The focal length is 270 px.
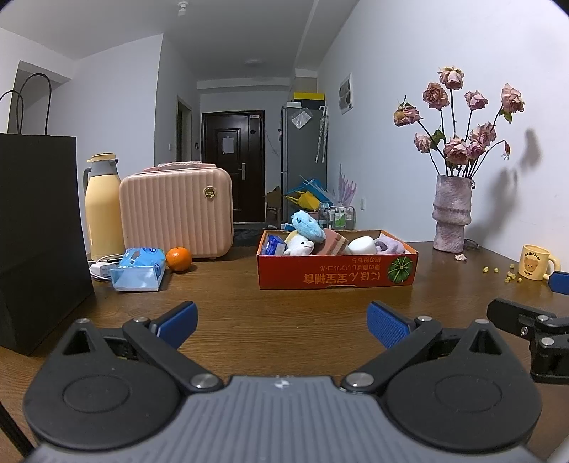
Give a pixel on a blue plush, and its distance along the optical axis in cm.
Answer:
[308, 223], 56.6 cm

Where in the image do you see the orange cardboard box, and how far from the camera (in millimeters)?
(337, 276), 506 millimeters

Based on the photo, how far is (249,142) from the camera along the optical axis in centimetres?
471.8

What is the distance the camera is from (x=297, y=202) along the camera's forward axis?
298.5 cm

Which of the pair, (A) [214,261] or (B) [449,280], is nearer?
(B) [449,280]

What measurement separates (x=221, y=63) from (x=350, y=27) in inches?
91.29

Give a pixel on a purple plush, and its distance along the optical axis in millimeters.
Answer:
(389,245), 544 millimeters

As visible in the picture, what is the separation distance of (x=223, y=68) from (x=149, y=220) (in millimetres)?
4063

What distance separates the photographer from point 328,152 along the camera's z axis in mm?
3125

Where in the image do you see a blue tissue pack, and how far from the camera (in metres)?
[139,270], 0.471 metres

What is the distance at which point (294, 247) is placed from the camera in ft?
1.791

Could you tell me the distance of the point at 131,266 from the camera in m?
0.467

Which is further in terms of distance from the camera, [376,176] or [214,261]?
[376,176]

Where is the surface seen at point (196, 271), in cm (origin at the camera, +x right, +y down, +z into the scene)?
(-20.7, 7.9, 60.7)

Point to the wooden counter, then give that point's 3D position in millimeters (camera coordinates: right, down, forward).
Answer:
[285, 313], at (3, 124, 425)

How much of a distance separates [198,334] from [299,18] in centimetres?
310.3

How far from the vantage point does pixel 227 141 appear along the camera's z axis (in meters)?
4.670

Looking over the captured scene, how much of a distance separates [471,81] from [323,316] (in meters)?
1.053

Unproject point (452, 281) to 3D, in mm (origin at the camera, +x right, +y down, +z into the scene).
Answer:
(389, 100, 516)

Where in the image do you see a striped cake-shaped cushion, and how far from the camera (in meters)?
(334, 242), 0.543 meters

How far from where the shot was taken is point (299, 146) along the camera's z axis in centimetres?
312.8

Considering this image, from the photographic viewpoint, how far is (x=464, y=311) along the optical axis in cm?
38.8

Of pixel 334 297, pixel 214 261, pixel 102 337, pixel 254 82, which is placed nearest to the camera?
pixel 102 337
